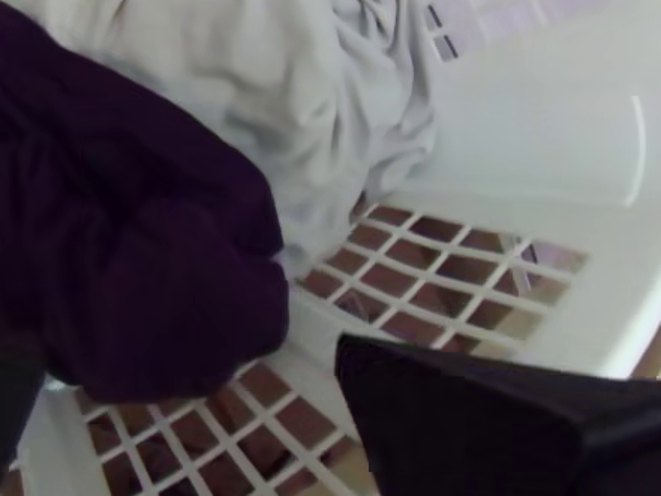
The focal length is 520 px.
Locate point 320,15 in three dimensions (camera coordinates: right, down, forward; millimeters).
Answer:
(-1, -107, 226)

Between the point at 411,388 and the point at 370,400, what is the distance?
0.054 ft

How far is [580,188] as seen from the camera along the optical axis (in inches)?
9.58

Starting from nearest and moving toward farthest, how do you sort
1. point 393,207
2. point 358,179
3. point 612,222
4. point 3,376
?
point 3,376 → point 612,222 → point 358,179 → point 393,207

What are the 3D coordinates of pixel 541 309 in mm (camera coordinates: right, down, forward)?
(83, 24, 189)

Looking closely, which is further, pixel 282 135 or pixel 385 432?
pixel 282 135

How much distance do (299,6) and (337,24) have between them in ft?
0.100

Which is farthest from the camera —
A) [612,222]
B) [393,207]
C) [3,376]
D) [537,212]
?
[393,207]

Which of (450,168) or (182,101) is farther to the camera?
(450,168)

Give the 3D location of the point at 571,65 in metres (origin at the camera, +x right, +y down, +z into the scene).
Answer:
(0.136, -0.092, 0.247)

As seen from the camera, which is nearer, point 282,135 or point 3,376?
point 3,376

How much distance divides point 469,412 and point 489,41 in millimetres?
259

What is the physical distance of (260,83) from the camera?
0.233 meters

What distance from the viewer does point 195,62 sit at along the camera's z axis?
226mm

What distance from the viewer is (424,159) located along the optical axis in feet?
0.996

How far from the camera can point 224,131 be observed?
0.242m

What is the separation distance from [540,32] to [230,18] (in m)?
0.166

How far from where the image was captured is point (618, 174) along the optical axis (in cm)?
22.9

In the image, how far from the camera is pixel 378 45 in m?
0.275

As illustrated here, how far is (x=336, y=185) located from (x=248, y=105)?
0.199ft

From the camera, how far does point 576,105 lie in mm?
252

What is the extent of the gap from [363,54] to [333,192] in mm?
75

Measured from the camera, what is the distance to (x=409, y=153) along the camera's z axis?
292 millimetres
